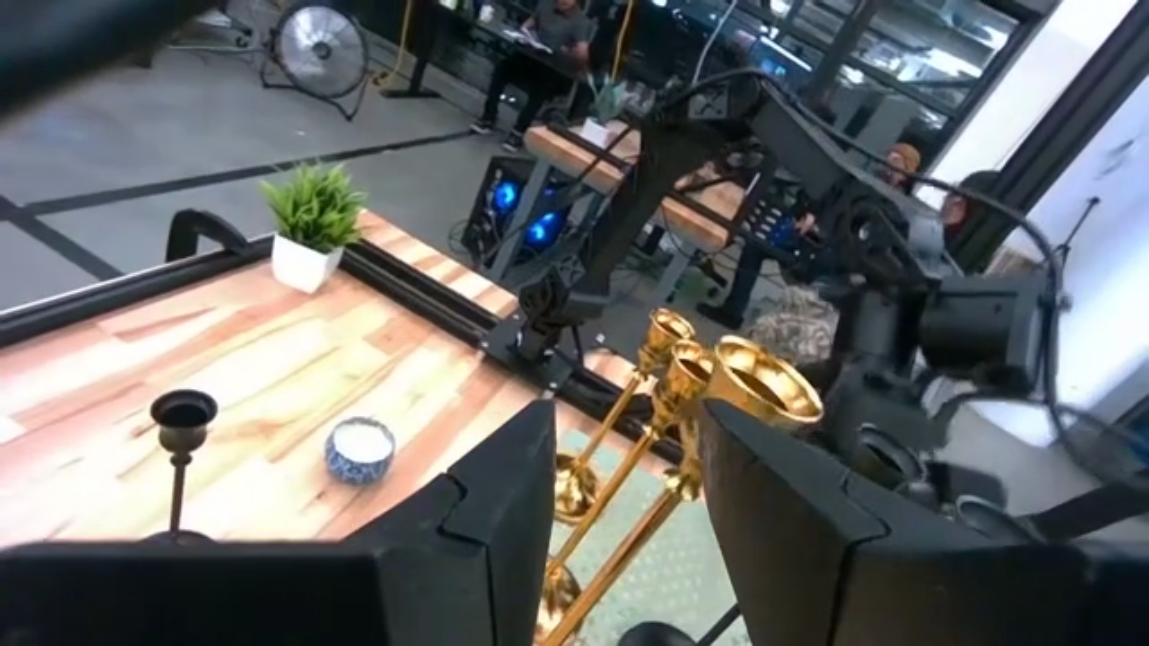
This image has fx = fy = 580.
(1) If the arm reached for the image centre instead of the floor fan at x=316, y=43, which way would it be off from the floor fan, left or right?
(a) right (b) left
Solution: a
(2) Which direction, left or right, would you tug the floor fan to get it farther from the middle of the image?
(a) right (b) left
Solution: b
